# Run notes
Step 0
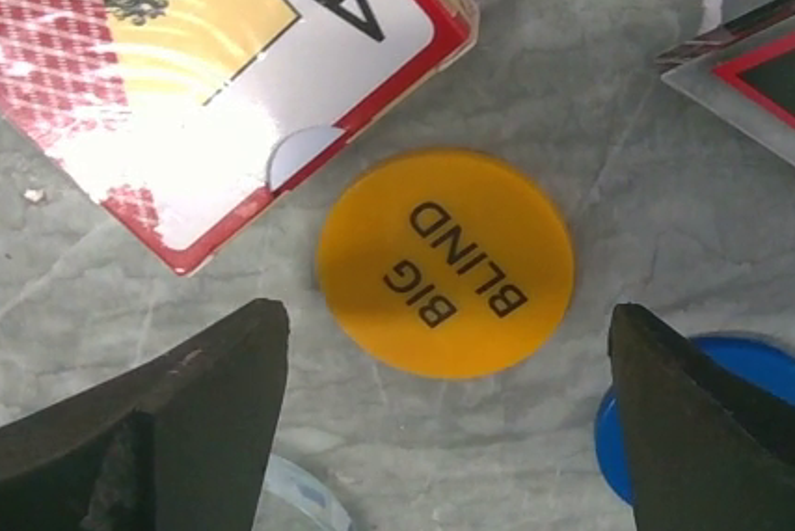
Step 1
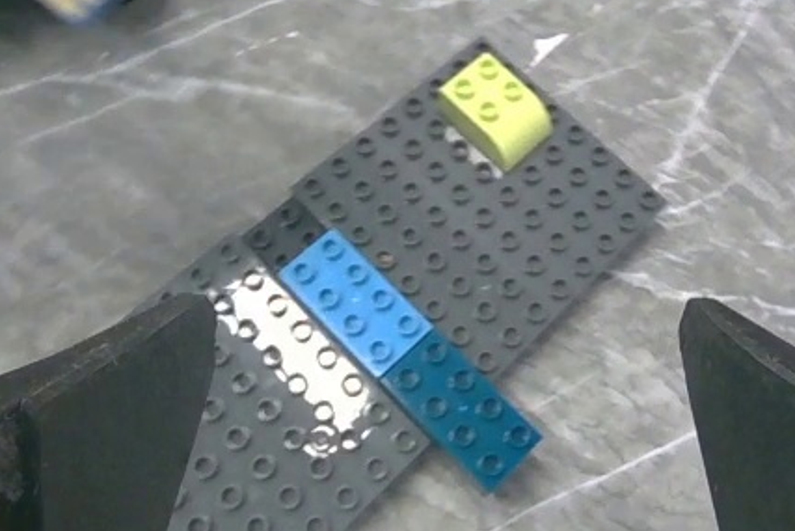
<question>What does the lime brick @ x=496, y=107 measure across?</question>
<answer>roughly 2.0 inches</answer>
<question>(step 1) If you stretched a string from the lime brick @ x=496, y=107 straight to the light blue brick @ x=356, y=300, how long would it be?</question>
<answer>It's about 4.3 inches.</answer>
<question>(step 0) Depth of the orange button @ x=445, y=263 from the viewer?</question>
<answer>Its depth is about 6.0 inches.</answer>
